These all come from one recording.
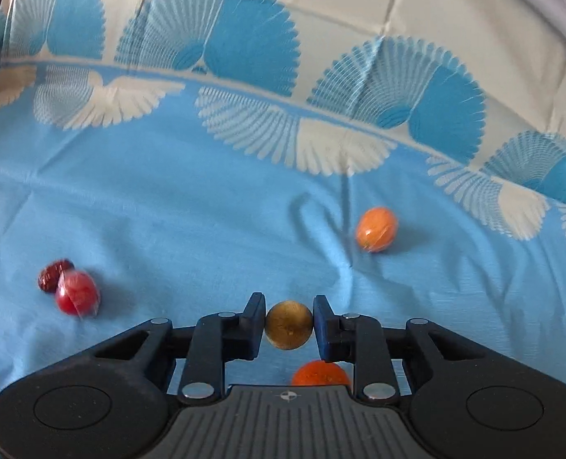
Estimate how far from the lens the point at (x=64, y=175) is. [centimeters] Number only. 25.7
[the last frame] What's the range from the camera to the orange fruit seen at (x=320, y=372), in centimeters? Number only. 16.8
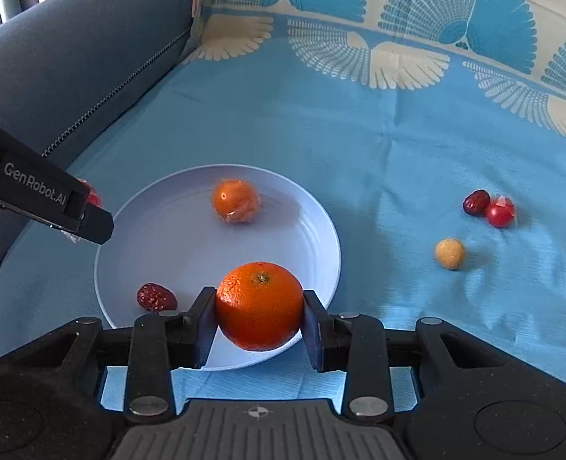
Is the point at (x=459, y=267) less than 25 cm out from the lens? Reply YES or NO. NO.
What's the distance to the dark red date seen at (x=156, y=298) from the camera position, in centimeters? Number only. 27.1
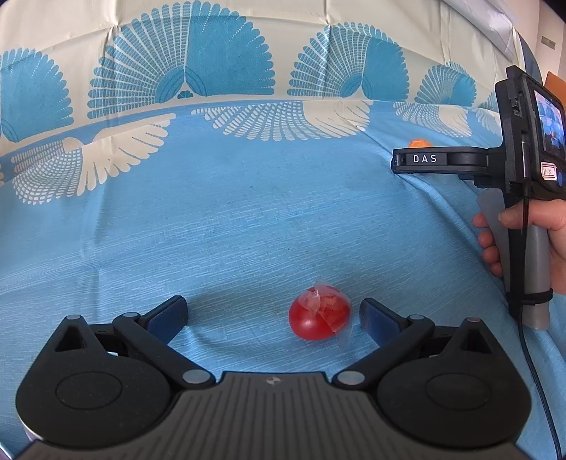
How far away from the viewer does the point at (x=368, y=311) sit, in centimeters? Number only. 12.6
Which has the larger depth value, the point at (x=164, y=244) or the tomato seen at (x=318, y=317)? point at (x=164, y=244)
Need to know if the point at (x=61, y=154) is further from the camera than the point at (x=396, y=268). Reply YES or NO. YES.
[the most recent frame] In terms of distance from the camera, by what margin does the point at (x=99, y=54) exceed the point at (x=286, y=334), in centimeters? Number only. 9.3
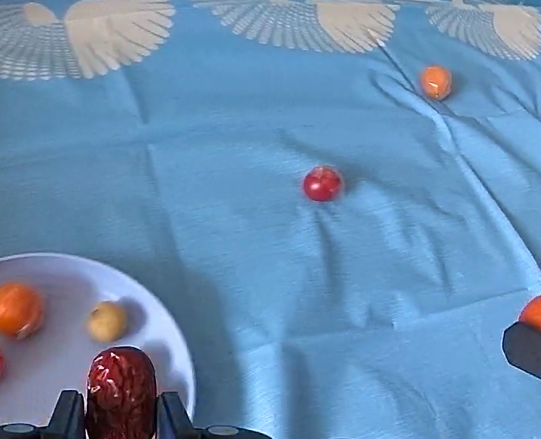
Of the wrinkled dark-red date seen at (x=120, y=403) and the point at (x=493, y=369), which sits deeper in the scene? point at (x=493, y=369)
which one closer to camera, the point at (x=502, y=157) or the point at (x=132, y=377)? point at (x=132, y=377)
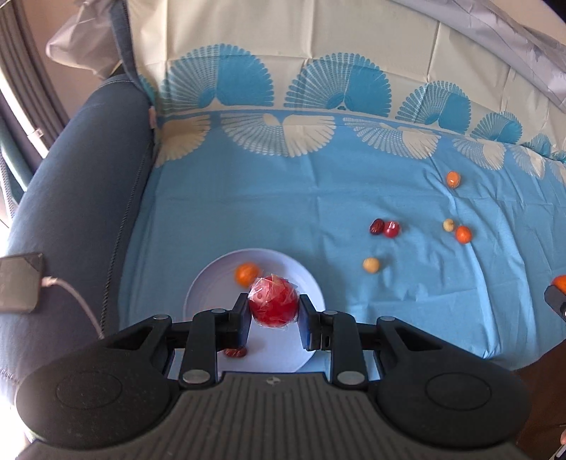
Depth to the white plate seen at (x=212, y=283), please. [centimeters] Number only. 38.4
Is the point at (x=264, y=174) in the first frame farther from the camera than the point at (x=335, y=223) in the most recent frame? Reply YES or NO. NO.
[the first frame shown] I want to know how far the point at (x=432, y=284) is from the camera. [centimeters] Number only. 25.1
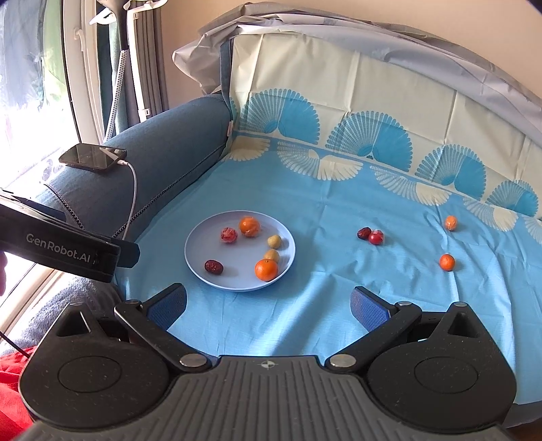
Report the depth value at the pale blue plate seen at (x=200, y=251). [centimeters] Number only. 45.7
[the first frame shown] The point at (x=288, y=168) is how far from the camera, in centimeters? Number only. 32.0
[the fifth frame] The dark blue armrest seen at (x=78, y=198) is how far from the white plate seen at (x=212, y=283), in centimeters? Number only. 25.1
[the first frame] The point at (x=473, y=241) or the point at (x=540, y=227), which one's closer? point at (x=473, y=241)
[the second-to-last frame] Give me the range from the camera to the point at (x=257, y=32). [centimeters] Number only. 43.7
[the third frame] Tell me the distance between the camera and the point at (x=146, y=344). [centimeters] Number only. 7.3
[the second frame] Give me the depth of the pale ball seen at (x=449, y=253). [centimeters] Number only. 30.4
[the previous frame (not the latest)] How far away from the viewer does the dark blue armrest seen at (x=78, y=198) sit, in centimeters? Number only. 31.3
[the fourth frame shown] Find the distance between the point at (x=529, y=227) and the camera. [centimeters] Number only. 52.9
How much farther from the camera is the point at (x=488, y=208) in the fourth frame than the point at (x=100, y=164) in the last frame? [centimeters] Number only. 13.4
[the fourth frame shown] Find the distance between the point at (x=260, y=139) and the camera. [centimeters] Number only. 52.5
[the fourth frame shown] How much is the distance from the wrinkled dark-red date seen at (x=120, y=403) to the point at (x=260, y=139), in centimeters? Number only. 40.7
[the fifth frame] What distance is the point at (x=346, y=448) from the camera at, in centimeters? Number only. 3.7
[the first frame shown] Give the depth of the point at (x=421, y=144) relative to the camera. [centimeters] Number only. 41.8
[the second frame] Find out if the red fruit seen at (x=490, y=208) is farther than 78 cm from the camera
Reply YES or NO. NO.
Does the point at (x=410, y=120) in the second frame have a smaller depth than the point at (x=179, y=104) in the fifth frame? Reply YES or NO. YES.
